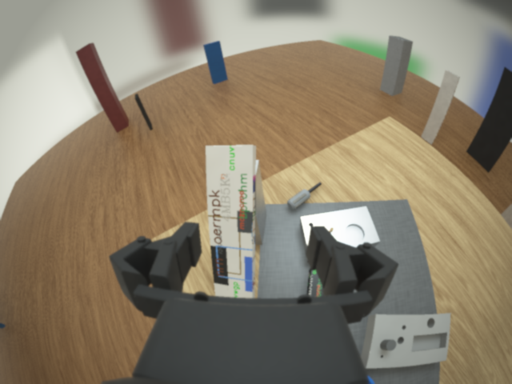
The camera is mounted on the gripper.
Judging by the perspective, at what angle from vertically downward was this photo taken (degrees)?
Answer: 38°
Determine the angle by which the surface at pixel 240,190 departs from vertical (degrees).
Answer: 41°
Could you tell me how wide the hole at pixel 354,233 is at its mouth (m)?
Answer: 0.04 metres
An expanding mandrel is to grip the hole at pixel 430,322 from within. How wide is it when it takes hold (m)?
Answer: 0.02 metres
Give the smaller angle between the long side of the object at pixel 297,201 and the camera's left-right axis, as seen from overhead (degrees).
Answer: 36°
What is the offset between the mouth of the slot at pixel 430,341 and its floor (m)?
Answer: 0.02 metres
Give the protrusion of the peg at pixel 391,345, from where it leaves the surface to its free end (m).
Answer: 0.02 metres
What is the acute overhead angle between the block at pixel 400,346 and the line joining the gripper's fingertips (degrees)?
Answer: 15°
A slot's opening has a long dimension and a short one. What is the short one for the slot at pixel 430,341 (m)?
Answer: 0.03 metres
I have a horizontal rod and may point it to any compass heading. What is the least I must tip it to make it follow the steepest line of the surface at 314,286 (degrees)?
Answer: 0°
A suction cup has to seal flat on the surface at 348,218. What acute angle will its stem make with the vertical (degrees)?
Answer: 0°
